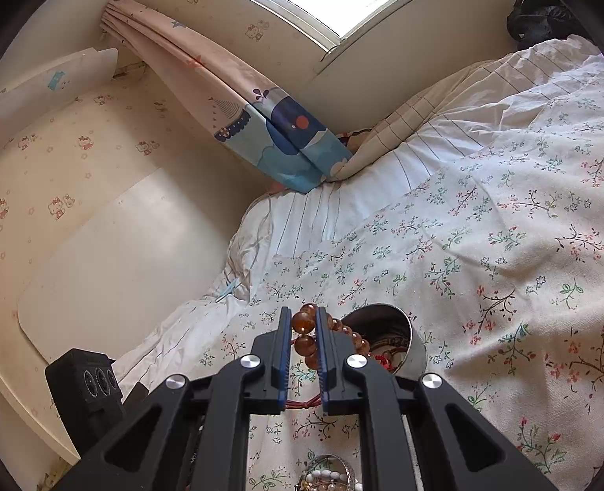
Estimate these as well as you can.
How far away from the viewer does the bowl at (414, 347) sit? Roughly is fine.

7 inches

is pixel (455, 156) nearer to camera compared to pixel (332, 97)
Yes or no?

yes

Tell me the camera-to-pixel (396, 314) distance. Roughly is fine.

9 inches

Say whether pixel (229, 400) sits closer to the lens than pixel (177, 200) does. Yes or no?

yes

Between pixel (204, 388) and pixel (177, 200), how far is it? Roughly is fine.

43 inches

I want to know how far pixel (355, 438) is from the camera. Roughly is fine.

7 inches

